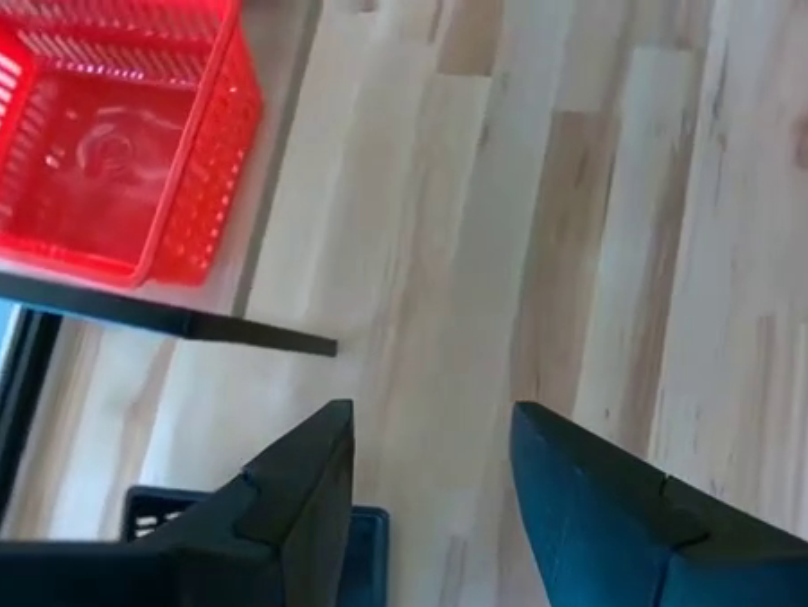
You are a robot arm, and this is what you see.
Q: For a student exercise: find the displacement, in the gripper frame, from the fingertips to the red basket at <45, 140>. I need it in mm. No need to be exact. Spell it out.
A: one hundred seventy-three millimetres left, forty-six millimetres up, one hundred eighty-eight millimetres forward
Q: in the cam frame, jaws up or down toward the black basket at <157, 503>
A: down
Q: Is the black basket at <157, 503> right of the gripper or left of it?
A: left
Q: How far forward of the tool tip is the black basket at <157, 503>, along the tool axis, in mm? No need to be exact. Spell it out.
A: one hundred eighty-six millimetres
